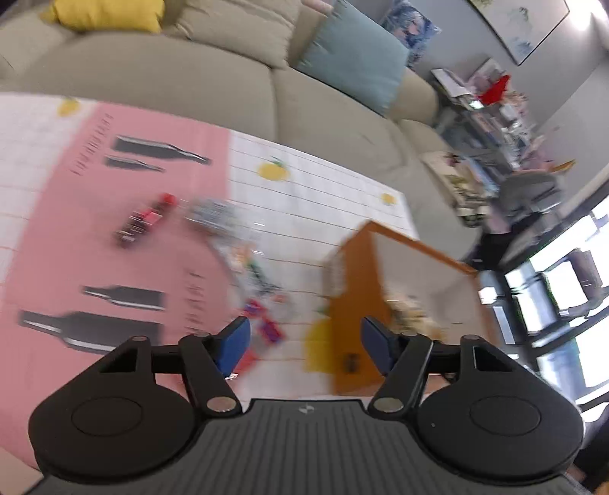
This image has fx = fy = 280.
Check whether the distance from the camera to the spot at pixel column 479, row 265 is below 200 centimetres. yep
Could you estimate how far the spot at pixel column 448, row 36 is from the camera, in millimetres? 1095 millimetres
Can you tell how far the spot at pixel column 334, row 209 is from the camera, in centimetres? 55.3 centimetres
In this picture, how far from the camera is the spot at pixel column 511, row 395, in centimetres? 5.2 centimetres
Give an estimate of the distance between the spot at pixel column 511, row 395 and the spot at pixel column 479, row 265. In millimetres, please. 1555 millimetres
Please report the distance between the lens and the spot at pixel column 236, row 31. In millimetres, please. 708 millimetres
